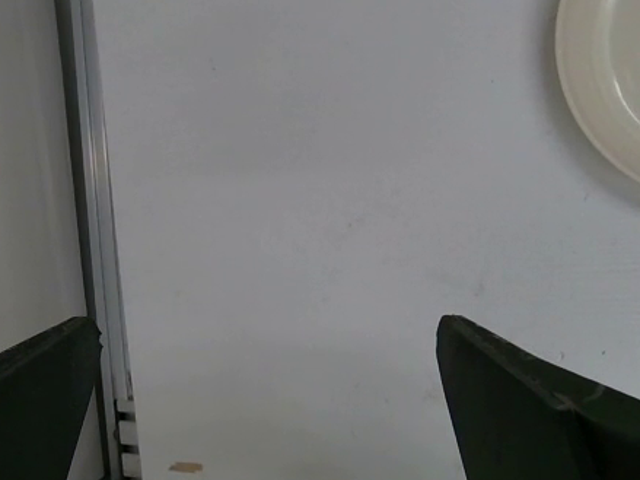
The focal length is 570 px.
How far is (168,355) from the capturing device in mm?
453

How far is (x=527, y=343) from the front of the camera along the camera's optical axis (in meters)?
0.369

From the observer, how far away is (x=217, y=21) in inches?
16.79

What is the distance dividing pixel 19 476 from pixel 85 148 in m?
0.455

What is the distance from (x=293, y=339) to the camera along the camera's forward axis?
0.418m

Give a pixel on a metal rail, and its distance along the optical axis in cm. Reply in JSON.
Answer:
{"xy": [85, 126], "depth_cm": 50.7}

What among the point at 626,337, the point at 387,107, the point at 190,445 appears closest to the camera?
the point at 626,337

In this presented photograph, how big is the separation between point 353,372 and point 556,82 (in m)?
0.229

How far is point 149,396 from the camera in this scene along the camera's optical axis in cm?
46.0

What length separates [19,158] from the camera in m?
0.476

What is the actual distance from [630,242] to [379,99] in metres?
0.179

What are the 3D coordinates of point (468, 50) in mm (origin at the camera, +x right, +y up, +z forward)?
(94, 120, 373)

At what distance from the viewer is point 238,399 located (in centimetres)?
43.4

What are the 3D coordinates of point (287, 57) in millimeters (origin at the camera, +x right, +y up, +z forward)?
(-23, 129, 410)

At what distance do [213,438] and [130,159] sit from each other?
0.765 feet

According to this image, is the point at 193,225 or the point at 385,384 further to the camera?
the point at 193,225

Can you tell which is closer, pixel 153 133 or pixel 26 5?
pixel 153 133

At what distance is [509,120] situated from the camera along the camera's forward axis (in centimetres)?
36.7
